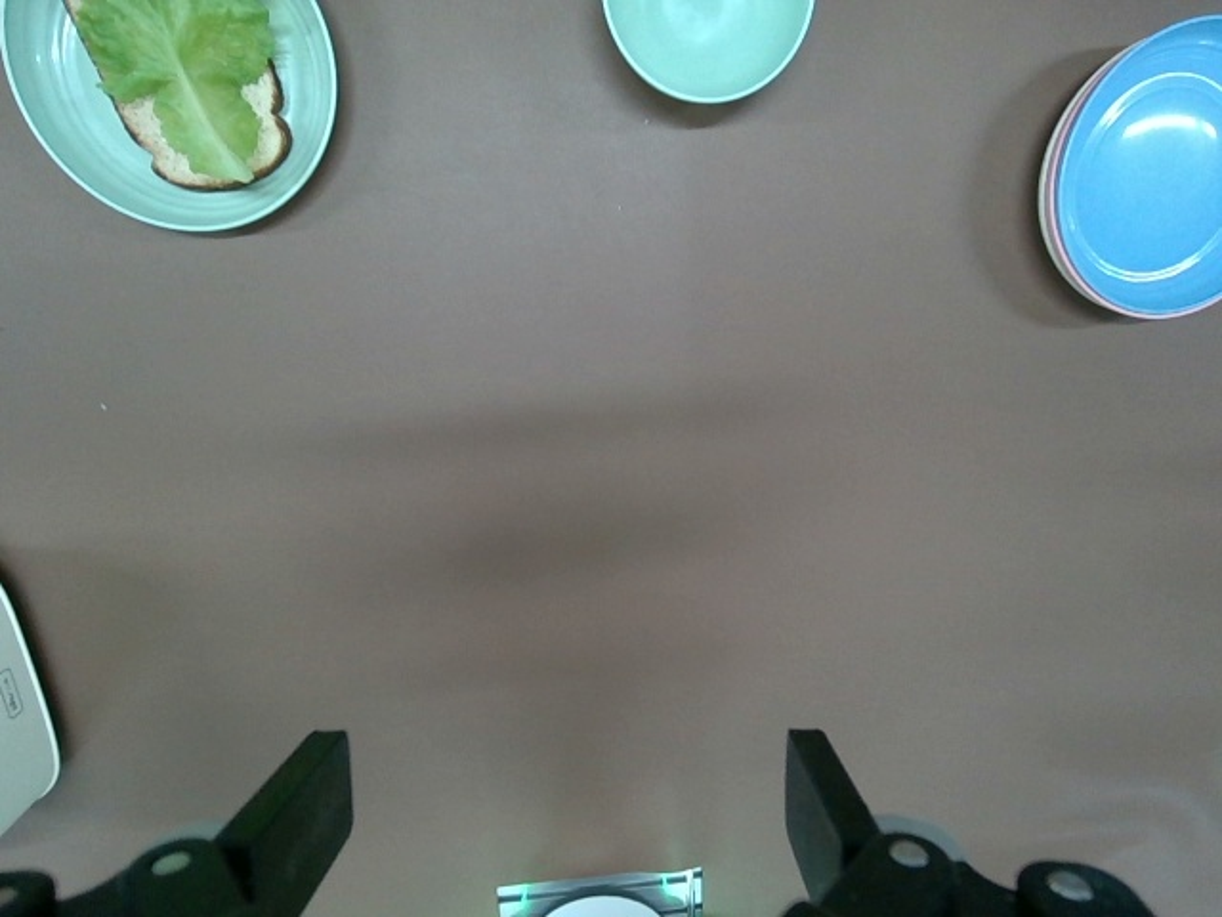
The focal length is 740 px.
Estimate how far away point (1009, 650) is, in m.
0.66
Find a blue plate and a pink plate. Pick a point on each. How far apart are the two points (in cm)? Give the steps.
Blue plate: pixel (1148, 165), depth ≈ 54.6 cm
Pink plate: pixel (1051, 201), depth ≈ 53.5 cm
Offset in the image plane ≈ 8.5 cm
Depth offset = 54.6 − 53.5 = 1.1 cm
Straight-line distance = √(offset in the image plane² + depth offset²) = √(8.5² + 1.1²) = 8.6 cm
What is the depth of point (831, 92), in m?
0.53
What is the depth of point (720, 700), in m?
0.65
